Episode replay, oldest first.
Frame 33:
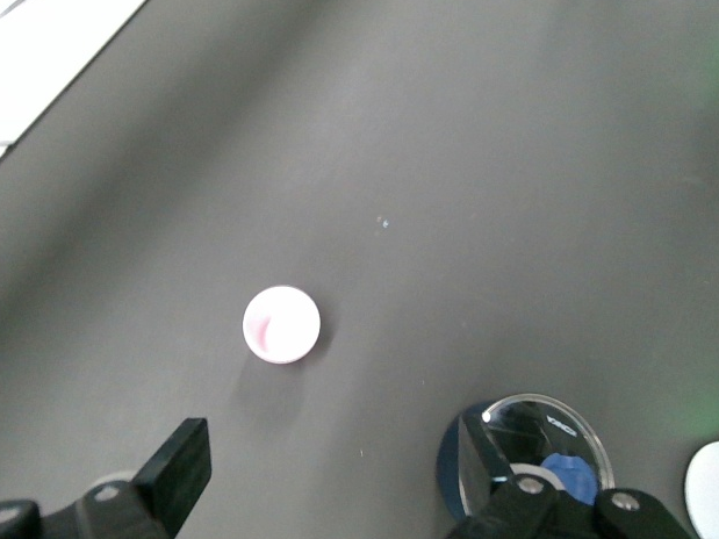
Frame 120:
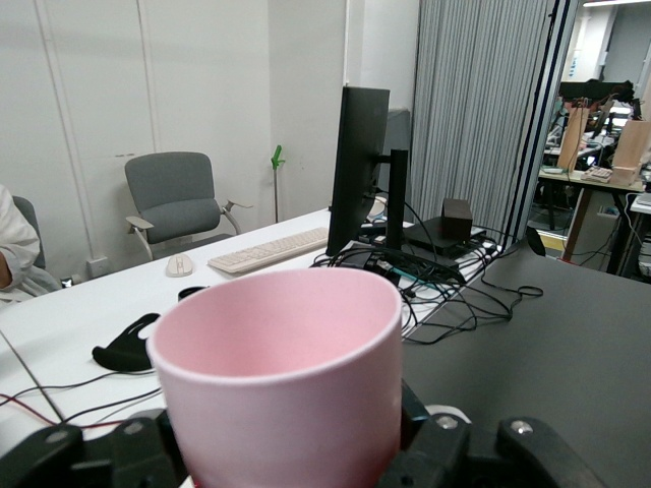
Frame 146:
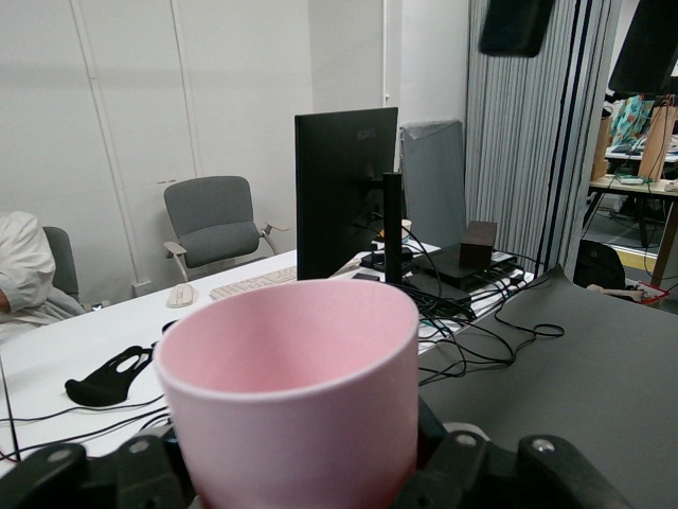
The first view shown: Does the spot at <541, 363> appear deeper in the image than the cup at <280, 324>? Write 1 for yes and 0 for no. 1
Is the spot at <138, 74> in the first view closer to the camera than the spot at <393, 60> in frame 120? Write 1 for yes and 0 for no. 1
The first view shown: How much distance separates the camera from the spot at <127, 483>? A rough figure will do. 11 centimeters
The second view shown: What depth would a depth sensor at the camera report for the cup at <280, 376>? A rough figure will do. 8 centimeters
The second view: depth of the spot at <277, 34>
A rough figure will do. 240 centimeters
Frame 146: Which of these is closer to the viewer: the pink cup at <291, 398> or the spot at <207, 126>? the pink cup at <291, 398>
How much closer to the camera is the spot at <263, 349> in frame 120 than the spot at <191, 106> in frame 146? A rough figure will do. 196 centimeters
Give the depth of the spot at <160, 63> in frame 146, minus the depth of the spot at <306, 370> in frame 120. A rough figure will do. 188 centimeters
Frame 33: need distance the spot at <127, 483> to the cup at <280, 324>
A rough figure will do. 39 centimeters
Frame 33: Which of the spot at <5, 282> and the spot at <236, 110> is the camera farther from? the spot at <236, 110>
